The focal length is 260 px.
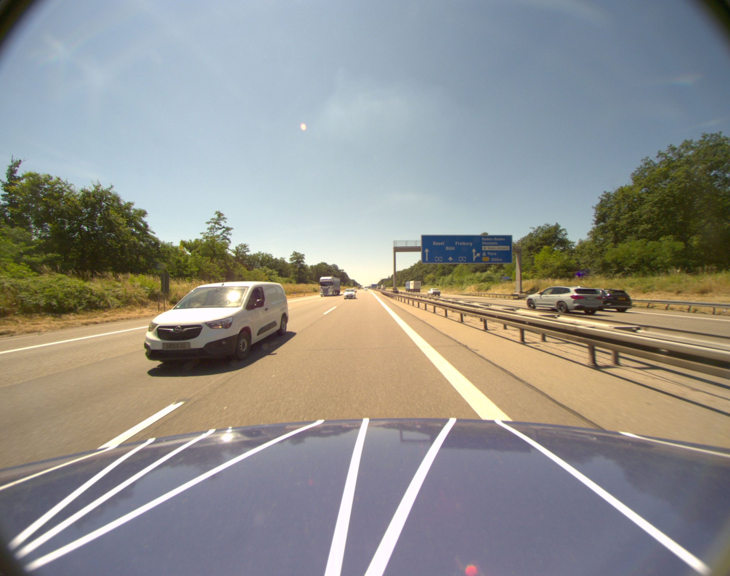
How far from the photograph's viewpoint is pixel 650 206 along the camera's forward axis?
26625 mm

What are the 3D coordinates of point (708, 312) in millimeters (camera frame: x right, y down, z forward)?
(22966, 1444, 17211)

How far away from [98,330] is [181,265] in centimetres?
2750

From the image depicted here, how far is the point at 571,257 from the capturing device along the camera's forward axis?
55.5 meters

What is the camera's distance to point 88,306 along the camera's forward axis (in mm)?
14894

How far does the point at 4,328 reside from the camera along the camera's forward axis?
1077cm

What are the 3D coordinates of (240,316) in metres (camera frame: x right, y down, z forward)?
(-2.85, 0.57, 5.81)

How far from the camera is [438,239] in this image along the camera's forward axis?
1576 inches

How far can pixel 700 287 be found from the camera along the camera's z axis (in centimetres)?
1955

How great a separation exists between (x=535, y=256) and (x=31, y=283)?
222ft

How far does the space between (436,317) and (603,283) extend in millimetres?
28103

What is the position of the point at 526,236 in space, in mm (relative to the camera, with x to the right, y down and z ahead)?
(44042, -14836, 70681)

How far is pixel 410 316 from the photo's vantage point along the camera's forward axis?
1380 cm

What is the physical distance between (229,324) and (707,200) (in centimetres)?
4821

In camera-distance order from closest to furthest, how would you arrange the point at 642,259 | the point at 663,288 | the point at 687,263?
the point at 663,288, the point at 687,263, the point at 642,259

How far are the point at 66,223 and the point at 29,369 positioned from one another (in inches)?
959

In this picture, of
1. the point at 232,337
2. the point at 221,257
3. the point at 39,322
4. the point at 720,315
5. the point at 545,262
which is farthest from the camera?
the point at 545,262

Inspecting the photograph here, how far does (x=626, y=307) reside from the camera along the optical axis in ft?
38.4

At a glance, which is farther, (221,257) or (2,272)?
(221,257)

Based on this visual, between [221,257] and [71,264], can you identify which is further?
[221,257]

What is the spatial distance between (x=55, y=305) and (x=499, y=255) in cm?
4599

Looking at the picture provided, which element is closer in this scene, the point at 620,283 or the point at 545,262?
the point at 620,283

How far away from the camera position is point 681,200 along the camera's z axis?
28.0m
